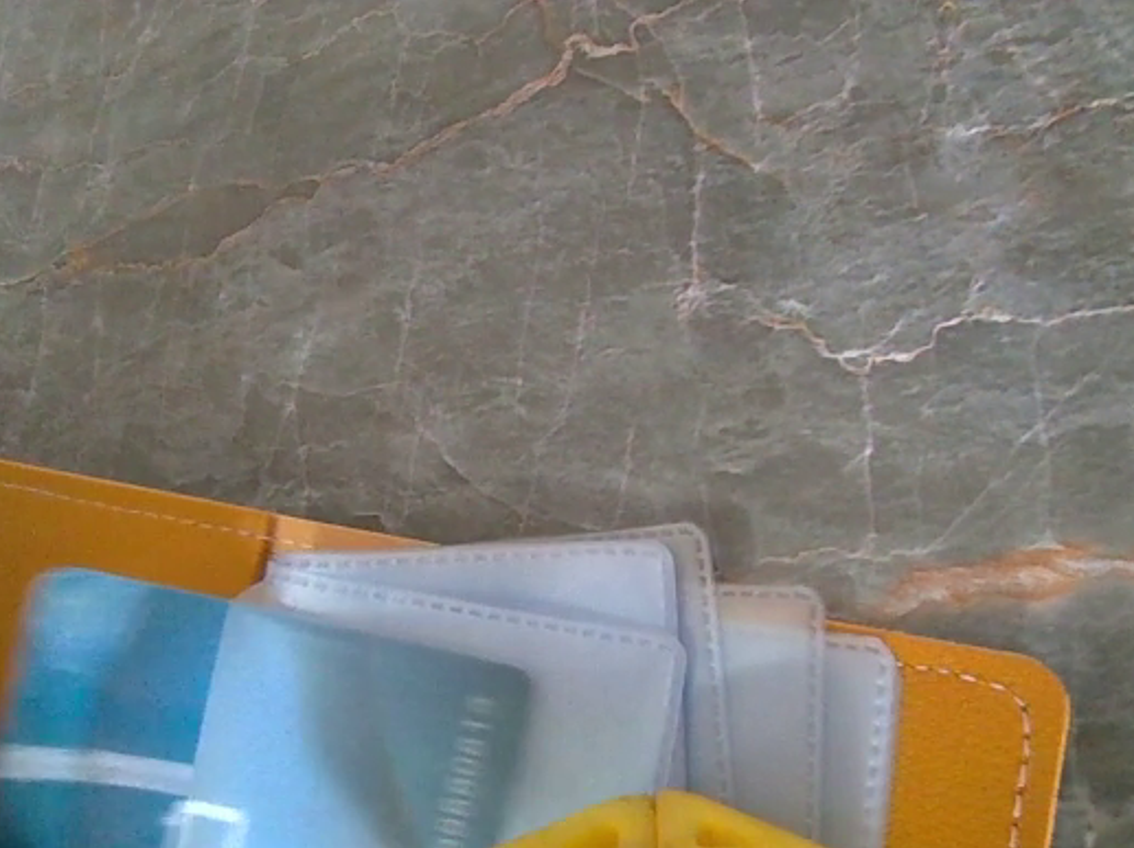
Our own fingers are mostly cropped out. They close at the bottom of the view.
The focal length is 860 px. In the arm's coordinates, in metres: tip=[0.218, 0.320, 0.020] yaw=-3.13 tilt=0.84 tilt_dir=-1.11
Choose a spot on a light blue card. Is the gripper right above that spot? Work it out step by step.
Light blue card: at (106, 743)
Where the gripper would land: (693, 834)
Gap right in the image ≈ -0.048 m
Gap up in the image ≈ 0.010 m
Image right, in the arm's axes = (cos(yaw), sin(yaw)) = (cos(-3.13), sin(-3.13)) = (-1.000, -0.012)
Image up, in the arm's axes = (-sin(yaw), cos(yaw)) = (0.012, -1.000)
Move = gap right * image right + gap up * image up = -0.048 * (-1.000, -0.012) + 0.010 * (0.012, -1.000) = (0.048, -0.009) m
New position = tip + move = (0.218, 0.320) + (0.048, -0.009) = (0.266, 0.311) m
Length of the move = sqrt(0.048^2 + (-0.009)^2) = 0.049 m
Lined up (within 0.02 m)? 0.049 >= 0.02, so no
